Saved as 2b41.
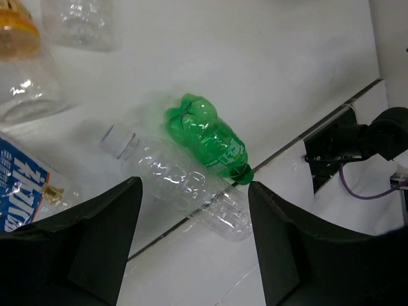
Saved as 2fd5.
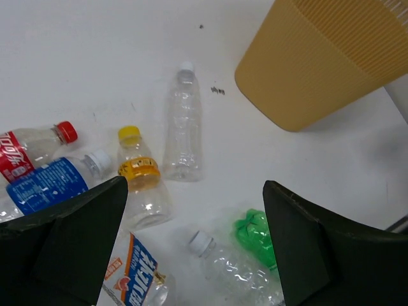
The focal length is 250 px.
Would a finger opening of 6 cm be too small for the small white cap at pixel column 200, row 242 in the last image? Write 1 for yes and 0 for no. 0
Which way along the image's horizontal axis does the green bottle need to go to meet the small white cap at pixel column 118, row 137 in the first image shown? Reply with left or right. Left.
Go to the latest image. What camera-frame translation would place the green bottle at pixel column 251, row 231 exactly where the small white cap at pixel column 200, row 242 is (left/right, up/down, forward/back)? Left: 7.3 cm / down: 1.1 cm / back: 1.4 cm.
